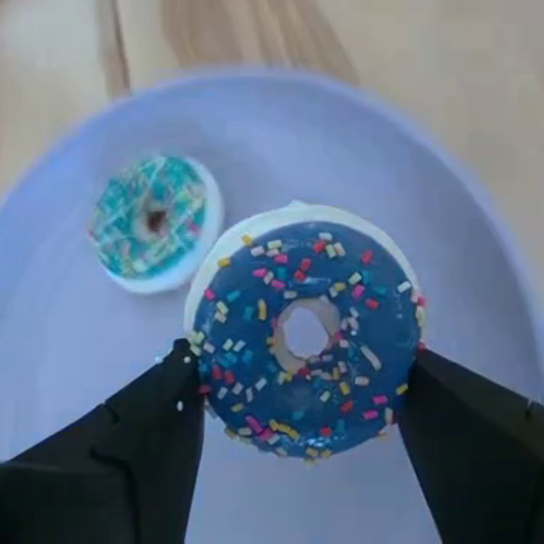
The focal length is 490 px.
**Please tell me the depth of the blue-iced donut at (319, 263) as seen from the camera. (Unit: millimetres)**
89

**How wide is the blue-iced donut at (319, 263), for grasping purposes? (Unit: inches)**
1.7

